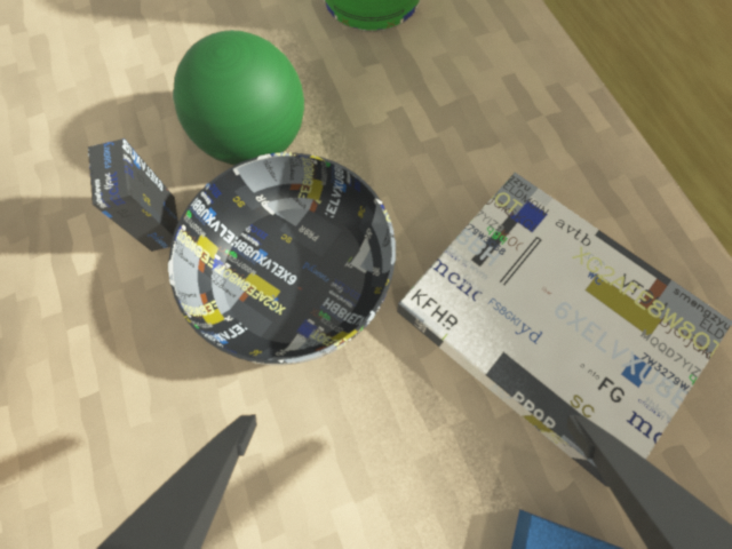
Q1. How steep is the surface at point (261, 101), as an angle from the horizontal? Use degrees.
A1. 50 degrees.

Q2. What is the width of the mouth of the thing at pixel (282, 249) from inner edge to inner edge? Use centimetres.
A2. 10 centimetres.

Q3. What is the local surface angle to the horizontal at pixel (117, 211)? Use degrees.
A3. 90 degrees.

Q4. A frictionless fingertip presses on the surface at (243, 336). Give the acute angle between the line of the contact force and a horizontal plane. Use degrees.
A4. 39 degrees.

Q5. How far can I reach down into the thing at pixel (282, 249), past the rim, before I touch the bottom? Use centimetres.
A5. 3 centimetres.

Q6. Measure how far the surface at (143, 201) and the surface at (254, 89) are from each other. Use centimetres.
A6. 7 centimetres.

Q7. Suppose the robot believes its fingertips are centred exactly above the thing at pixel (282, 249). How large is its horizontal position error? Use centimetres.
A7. 9 centimetres.

